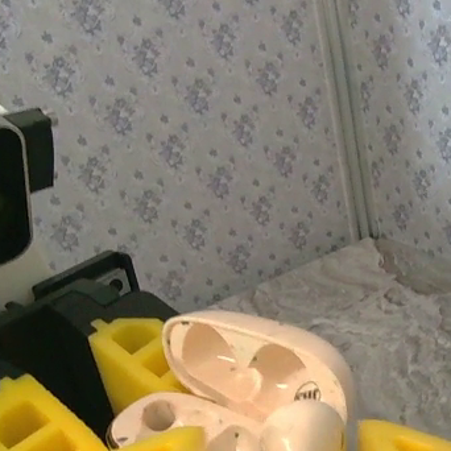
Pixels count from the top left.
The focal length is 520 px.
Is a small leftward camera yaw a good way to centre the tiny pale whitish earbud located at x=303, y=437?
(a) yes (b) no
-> b
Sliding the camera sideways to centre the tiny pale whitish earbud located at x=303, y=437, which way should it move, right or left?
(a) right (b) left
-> a
